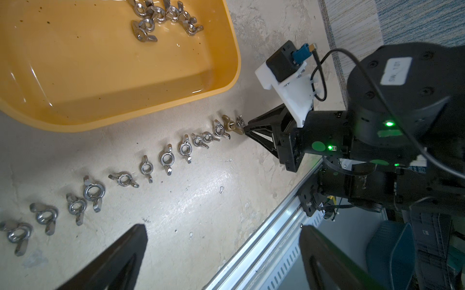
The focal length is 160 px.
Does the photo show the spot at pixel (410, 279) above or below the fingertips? below
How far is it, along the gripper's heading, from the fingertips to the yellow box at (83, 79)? around 5.5 inches
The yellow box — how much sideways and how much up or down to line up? 6.6 inches to the left / 2.5 inches up
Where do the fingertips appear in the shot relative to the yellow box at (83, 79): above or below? below
